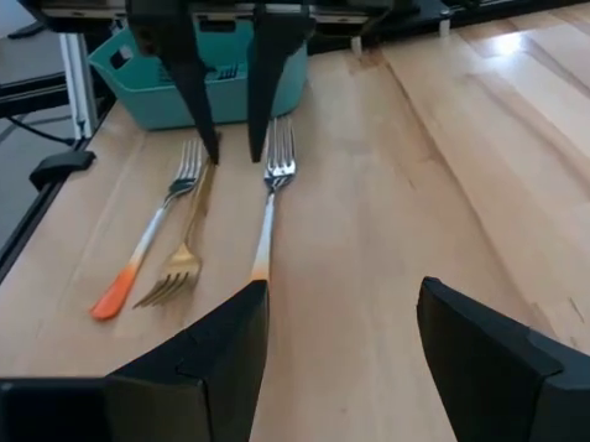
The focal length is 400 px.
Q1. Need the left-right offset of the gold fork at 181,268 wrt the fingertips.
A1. 96 millimeters to the left

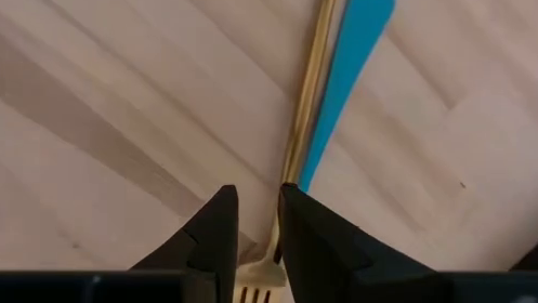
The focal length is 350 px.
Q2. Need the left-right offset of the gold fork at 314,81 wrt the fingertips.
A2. 29 millimeters to the right

